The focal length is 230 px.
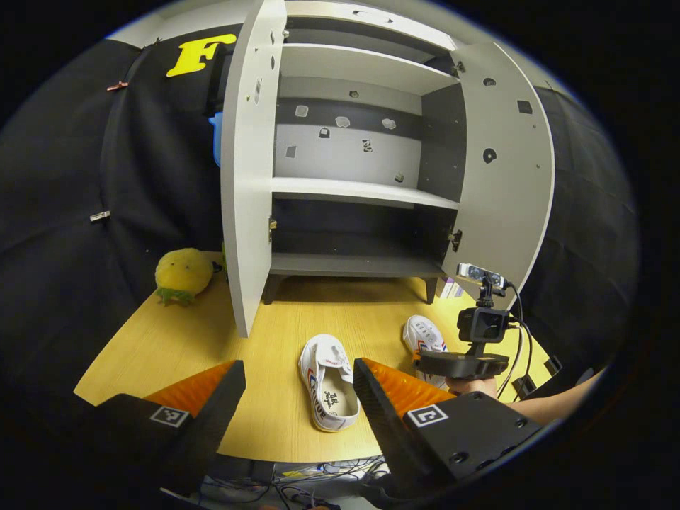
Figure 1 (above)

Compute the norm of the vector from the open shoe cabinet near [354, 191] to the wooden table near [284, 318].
35.3 cm
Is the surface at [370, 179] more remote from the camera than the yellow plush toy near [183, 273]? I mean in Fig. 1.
yes
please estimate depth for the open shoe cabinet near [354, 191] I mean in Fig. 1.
45.8 cm
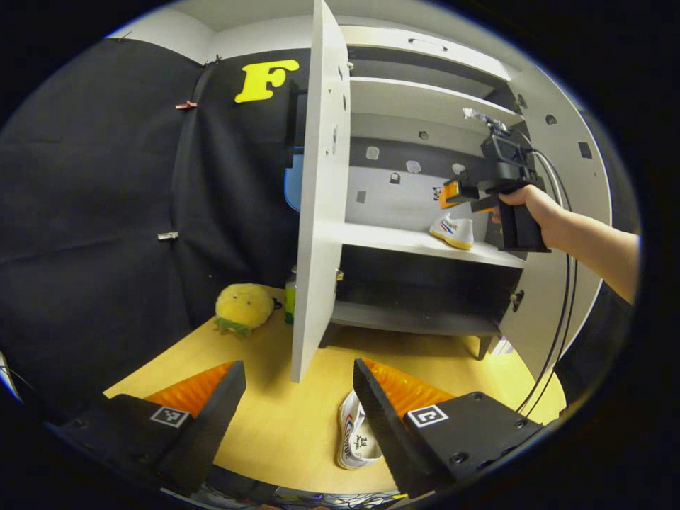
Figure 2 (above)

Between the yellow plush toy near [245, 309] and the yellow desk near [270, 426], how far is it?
33.3 cm
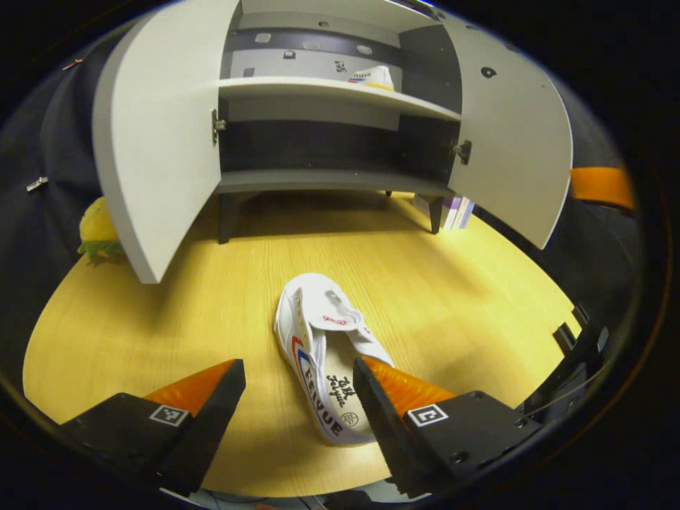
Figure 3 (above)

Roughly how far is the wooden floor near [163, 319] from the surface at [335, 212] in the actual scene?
41.5 cm
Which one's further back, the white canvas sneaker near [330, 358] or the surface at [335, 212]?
the surface at [335, 212]
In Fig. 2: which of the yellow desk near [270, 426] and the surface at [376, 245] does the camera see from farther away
the surface at [376, 245]
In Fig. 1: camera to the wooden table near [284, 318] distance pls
48.7 cm
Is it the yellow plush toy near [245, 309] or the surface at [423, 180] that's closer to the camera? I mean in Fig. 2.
the yellow plush toy near [245, 309]
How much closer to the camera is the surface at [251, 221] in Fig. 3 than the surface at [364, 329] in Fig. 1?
7.0 cm
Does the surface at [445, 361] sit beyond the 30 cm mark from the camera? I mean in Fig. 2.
yes
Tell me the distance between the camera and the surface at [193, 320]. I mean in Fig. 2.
88.8 cm
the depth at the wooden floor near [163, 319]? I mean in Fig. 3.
19.8 cm
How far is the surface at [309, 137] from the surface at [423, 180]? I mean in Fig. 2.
59.4 cm
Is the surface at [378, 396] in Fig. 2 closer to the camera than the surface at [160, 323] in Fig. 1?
yes
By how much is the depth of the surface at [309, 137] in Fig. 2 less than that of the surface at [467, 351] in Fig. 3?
4.3 cm
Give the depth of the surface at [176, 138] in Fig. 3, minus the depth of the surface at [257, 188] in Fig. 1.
-17.6 cm
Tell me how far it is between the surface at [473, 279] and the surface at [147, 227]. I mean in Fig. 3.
46.2 cm
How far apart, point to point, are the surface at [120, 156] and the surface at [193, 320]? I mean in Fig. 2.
90.2 cm
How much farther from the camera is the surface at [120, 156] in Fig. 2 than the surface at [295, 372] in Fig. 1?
7.0 cm
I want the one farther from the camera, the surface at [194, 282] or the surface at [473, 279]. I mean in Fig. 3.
the surface at [473, 279]
